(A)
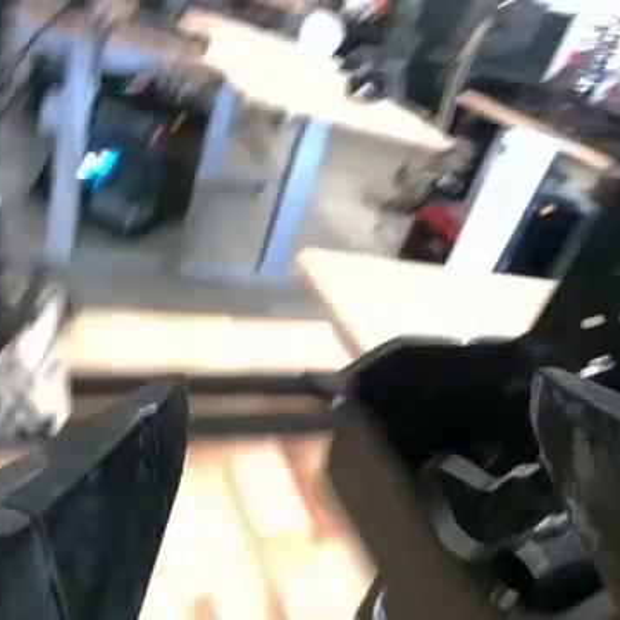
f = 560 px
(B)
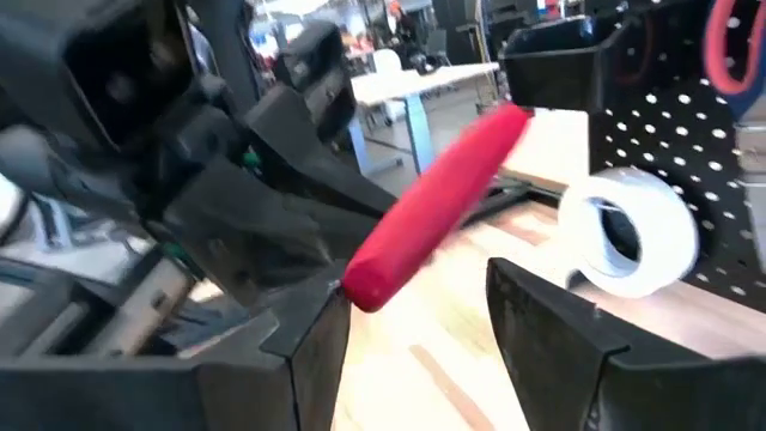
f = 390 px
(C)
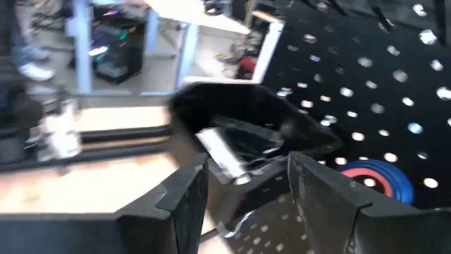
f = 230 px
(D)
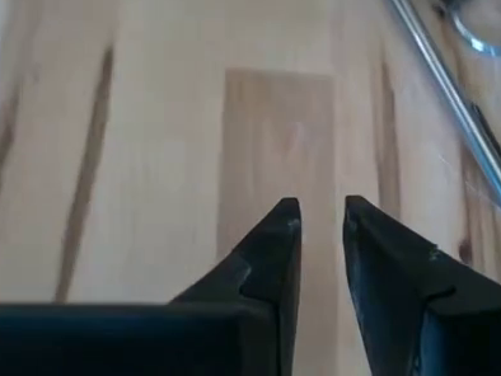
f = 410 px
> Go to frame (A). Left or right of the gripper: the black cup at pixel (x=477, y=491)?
right
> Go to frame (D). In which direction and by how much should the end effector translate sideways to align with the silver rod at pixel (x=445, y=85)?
right by 5.5 cm
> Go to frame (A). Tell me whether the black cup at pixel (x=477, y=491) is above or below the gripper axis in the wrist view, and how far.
down by 6.8 cm
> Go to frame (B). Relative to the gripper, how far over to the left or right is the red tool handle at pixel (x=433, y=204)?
right by 0.1 cm
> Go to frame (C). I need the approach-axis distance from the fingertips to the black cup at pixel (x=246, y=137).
8.3 cm
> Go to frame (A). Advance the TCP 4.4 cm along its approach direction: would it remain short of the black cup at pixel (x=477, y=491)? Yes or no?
yes
